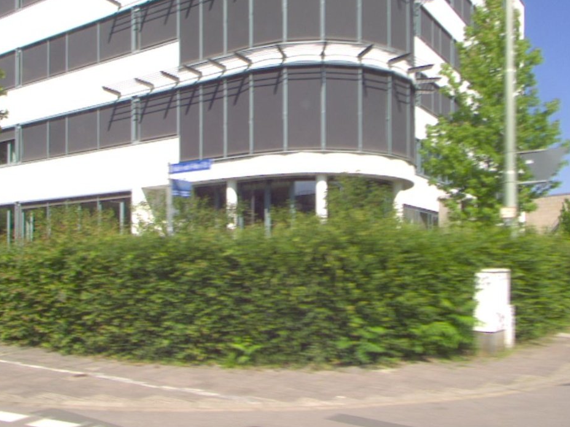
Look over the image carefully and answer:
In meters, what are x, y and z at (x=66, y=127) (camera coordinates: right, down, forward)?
(-8.46, -3.17, 23.06)

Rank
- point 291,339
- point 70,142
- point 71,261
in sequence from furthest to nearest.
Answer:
point 70,142 → point 71,261 → point 291,339

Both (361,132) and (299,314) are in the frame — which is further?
(361,132)

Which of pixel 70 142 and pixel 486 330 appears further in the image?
pixel 70 142

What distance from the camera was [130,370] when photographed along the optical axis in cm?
834

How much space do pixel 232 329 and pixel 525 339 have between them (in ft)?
19.8

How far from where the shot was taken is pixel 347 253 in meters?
9.08

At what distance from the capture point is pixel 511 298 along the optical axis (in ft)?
38.5

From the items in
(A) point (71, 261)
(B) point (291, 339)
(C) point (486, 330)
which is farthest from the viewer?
(C) point (486, 330)

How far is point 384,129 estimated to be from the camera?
1953cm

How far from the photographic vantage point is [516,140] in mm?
17213

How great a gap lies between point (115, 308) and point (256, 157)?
9499mm

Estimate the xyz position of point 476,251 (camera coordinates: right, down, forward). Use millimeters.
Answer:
(3365, 646, 10845)

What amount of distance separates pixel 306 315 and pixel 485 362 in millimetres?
3024

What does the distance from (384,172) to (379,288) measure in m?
10.5

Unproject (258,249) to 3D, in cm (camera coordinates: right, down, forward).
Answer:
(-40, 52, 892)

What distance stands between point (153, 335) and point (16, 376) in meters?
2.02

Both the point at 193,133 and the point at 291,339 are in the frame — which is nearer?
the point at 291,339

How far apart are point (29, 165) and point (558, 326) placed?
65.3 ft

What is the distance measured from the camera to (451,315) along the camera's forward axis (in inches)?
398

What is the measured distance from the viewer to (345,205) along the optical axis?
13.2 meters

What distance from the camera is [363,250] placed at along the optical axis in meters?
9.15

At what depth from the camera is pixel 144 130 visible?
20616 millimetres
